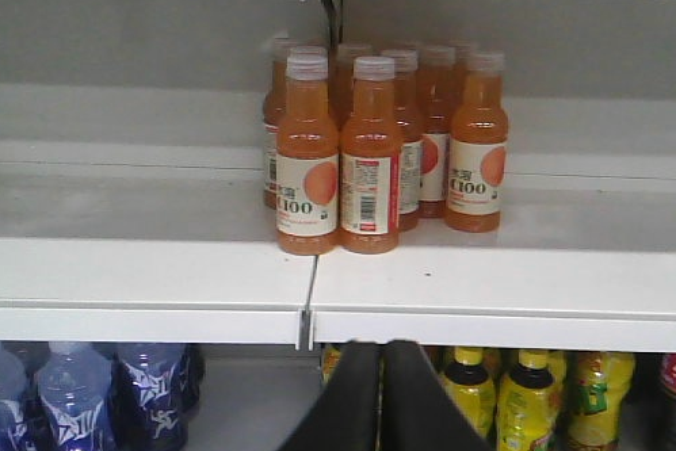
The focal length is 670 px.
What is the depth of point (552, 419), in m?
0.72
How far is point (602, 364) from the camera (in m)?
0.77
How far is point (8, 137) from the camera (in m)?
0.87
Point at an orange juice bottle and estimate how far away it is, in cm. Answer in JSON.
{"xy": [481, 125], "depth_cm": 71.9}
